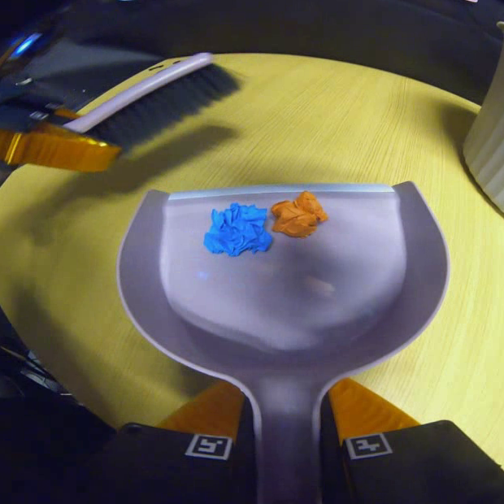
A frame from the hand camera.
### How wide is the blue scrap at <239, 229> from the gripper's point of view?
39 mm

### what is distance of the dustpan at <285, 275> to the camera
155 mm

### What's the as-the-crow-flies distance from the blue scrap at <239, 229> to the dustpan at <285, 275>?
45 mm

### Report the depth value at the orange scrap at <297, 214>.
161 mm

